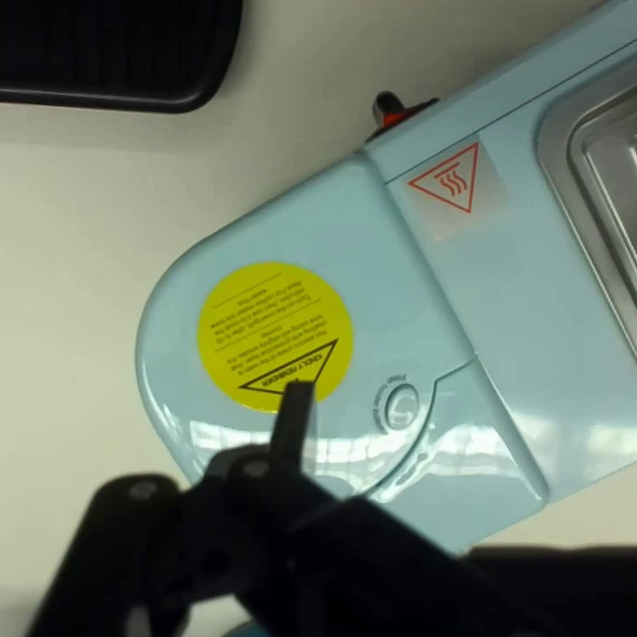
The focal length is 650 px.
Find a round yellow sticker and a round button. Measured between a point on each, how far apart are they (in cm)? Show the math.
Round yellow sticker: at (274, 321), depth ≈ 26.4 cm
Round button: at (400, 414), depth ≈ 27.1 cm
Offset across the image ≈ 6.5 cm
Depth offset = 27.1 − 26.4 = 0.7 cm
Distance = √(offset across the image² + depth offset²) = √(6.5² + 0.7²) = 6.5 cm
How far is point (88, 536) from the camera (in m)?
0.098
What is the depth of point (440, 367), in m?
0.267
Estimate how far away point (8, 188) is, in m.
0.452
